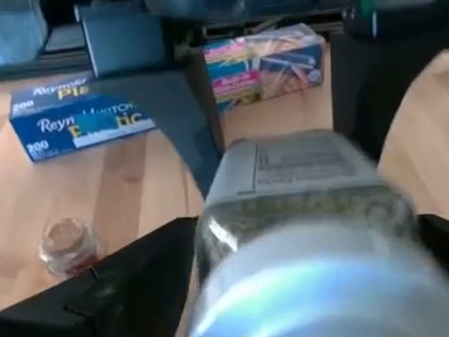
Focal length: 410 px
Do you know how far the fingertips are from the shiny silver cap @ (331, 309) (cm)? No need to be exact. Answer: 5
